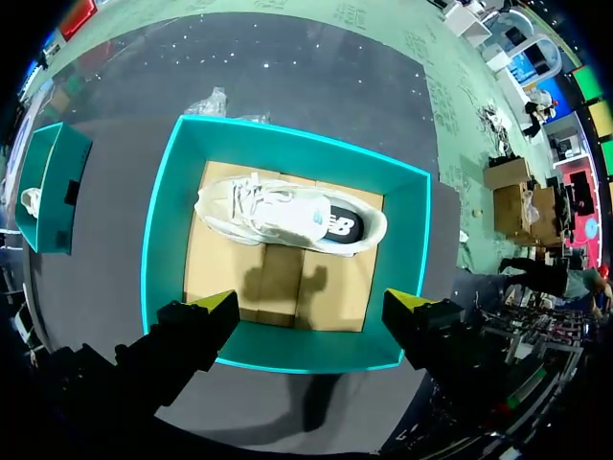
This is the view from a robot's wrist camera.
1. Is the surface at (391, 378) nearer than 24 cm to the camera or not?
no
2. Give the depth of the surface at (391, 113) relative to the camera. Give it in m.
1.379 m.
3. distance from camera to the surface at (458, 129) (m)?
1.559 m or so.
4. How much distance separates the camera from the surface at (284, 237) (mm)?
I'd say 275 mm.
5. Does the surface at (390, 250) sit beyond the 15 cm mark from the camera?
yes
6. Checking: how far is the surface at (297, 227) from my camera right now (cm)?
Looks like 27.6 cm.
